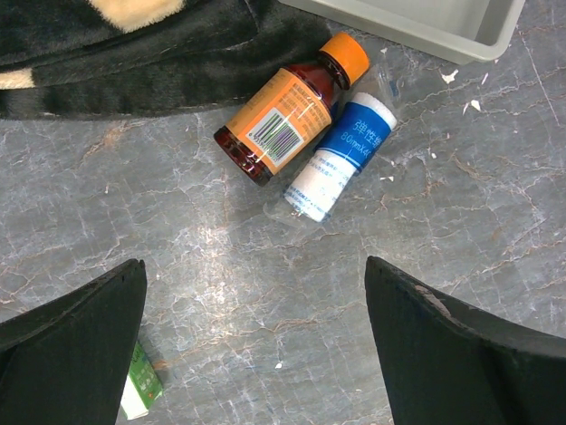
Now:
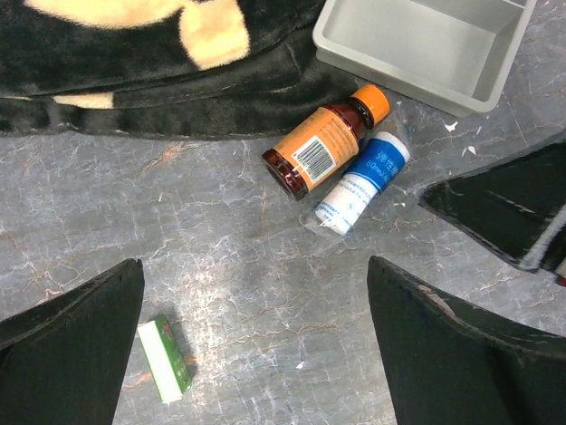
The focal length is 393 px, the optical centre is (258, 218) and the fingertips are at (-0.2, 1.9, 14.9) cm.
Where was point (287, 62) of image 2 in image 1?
[239, 9]
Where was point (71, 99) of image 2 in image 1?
out of view
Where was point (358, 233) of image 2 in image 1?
[338, 215]
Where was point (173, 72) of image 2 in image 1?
[89, 39]
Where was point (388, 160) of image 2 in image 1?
[368, 131]
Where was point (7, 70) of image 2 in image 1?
out of view
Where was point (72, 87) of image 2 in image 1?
out of view
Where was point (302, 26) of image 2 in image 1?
out of view
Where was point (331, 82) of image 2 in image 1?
[297, 32]
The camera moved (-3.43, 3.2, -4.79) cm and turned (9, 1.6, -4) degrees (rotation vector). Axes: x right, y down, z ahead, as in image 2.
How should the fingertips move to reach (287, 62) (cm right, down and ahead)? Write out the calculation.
Same point in image 1: (239, 9)
Lens distortion: small
With the camera's turn undone = (239, 9) rotated by (-9, -1.6, 4) degrees = (241, 81)
Disparity in x = 241 - 287 = -46 px
Pixels from centre = 241 - 258 = -17 px
Depth = (focal length × move right - pixels from centre × move ahead) / disparity = (393 × (-3.43) - (-17) × (-4.79)) / (-46) = (-1347.99 - 81.43) / (-46) = -1429.42 / (-46) = 31.1 cm
Right of the camera ≈ 2.3 cm
Down from the camera ≈ -12.5 cm
Offset = (right, down, depth) - fingertips = (2.3, -12.5, 31.1) - (-0.2, 1.9, 14.9) = (2.5, -14.4, 16.2) cm
Between the fingers? no
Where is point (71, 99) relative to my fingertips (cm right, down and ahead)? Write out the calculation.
Same point in image 1: out of view, so can't triangulate
Depth ≈ 30.6 cm
Right of the camera ≈ -14.8 cm
Down from the camera ≈ -9.4 cm
Offset = (right, down, depth) - fingertips = (-14.8, -9.4, 30.6) - (-0.2, 1.9, 14.9) = (-14.6, -11.3, 15.7) cm
Between the fingers? no
